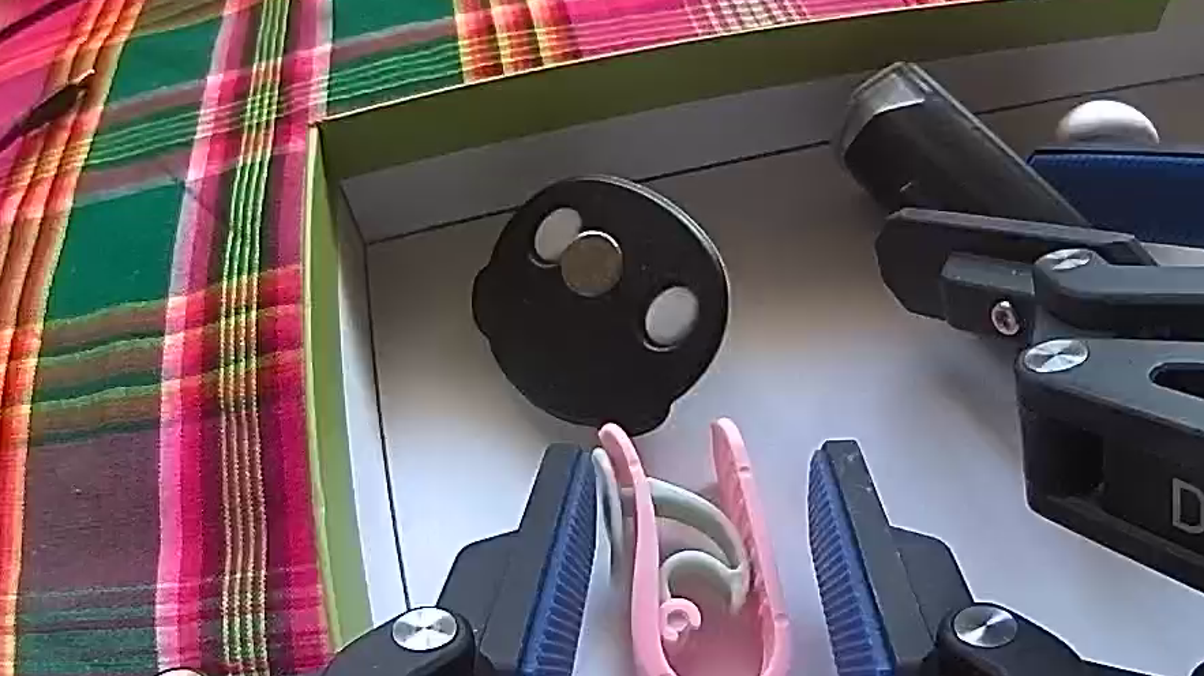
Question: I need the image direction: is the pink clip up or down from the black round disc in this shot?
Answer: down

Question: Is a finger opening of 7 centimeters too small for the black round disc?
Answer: no

